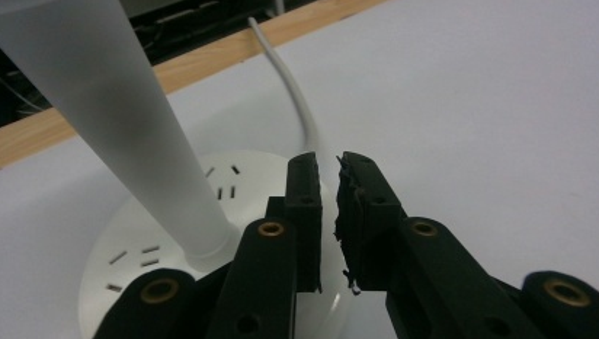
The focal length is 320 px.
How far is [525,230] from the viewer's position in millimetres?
158

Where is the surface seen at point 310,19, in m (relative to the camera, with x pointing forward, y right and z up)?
(0.348, 0.012, 0.166)

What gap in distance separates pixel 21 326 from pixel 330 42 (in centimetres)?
29.4

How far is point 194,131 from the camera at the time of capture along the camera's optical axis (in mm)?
236

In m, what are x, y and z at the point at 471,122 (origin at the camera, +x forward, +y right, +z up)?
(0.210, 0.115, 0.031)

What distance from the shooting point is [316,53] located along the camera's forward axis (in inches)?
11.30

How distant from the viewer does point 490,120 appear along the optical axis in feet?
0.688

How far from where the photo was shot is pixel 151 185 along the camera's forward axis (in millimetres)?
90

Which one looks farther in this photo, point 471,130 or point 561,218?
point 471,130

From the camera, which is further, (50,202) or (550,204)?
(50,202)

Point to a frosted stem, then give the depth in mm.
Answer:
(128, 117), 74 mm

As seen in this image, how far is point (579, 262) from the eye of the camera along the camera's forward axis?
145 millimetres

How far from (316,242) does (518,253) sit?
0.422 feet

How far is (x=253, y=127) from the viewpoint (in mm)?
232

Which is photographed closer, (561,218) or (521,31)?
(561,218)

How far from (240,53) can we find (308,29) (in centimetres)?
7.5

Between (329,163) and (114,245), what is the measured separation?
0.124 meters

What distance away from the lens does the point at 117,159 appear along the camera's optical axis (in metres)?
0.080
